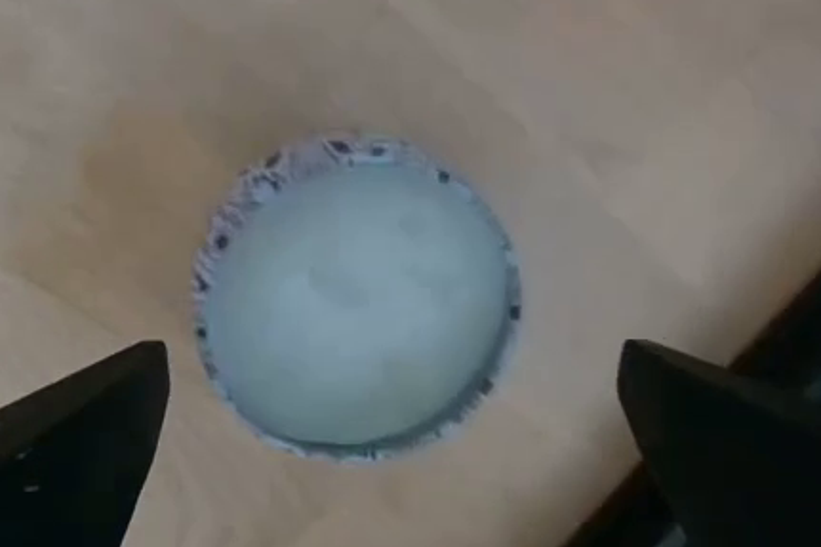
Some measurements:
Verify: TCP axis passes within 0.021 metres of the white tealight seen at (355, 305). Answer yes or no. yes
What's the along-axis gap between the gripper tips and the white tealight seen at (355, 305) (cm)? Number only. 0.7
